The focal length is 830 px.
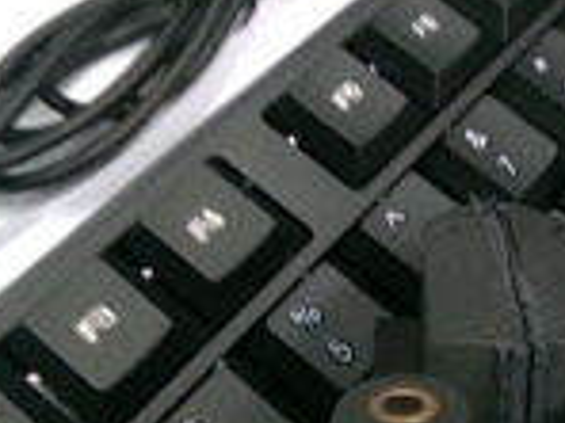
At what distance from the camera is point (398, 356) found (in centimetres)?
8.5

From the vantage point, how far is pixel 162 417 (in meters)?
0.106

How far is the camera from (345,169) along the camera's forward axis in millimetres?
123

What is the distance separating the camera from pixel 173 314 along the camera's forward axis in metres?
0.110

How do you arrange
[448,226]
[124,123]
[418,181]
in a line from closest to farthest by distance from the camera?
[448,226], [418,181], [124,123]

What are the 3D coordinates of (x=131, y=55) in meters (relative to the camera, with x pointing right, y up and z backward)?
(-0.026, 0.028, -0.154)

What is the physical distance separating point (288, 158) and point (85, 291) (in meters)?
0.034

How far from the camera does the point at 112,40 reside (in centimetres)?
15.3

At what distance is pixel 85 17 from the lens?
0.493ft

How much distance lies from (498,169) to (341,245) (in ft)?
0.085

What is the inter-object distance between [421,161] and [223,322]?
3.8cm

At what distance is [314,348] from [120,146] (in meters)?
0.056

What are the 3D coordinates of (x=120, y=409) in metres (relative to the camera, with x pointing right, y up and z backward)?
(-0.019, -0.024, -0.105)

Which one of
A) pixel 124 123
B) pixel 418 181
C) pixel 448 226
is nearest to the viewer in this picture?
pixel 448 226

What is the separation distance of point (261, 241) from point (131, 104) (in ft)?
0.143

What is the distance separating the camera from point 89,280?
0.111 meters

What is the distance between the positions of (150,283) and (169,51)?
48 mm

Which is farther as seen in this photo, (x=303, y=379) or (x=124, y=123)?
(x=124, y=123)

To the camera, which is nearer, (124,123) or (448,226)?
(448,226)

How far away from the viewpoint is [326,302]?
0.358ft

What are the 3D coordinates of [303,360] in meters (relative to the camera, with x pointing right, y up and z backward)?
(0.003, -0.019, -0.106)

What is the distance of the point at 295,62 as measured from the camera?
0.432 ft

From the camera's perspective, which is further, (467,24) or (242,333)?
(467,24)
